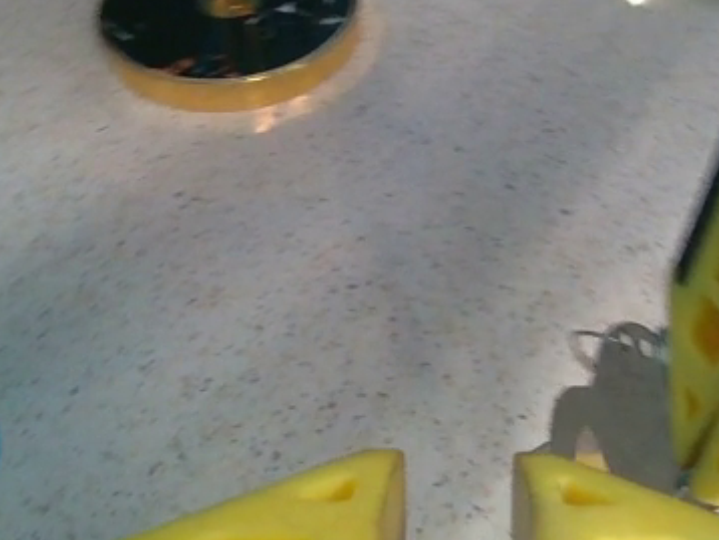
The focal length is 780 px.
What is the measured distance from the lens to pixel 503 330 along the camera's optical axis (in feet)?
1.118

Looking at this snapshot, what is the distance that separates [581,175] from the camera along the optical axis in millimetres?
392

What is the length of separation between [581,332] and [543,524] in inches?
10.90

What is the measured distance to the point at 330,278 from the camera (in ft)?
1.192

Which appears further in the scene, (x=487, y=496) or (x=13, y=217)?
(x=13, y=217)

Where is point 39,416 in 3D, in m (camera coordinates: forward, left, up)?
(0.332, 0.127, -0.058)

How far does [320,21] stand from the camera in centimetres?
45.1

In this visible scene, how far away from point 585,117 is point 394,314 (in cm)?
16.5

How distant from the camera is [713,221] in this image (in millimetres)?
131

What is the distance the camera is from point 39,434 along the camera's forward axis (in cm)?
32.7

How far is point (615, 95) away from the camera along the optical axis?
428mm

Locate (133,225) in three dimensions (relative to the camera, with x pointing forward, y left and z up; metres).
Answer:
(0.390, 0.108, 0.022)

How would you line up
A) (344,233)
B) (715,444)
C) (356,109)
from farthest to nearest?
(356,109) → (344,233) → (715,444)

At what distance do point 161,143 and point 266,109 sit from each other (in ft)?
0.191

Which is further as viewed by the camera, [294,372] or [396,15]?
[396,15]

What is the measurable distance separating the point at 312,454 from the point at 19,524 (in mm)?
107

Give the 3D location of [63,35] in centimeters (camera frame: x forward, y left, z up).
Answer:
(48.6, 17.9, 14.3)

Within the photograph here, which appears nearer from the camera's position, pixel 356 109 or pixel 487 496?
pixel 487 496

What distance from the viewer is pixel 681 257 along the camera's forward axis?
0.140 meters

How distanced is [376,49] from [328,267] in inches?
6.50

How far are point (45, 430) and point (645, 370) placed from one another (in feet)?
0.800

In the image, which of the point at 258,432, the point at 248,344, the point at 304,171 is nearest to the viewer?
the point at 258,432

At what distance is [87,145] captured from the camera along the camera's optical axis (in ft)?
1.396
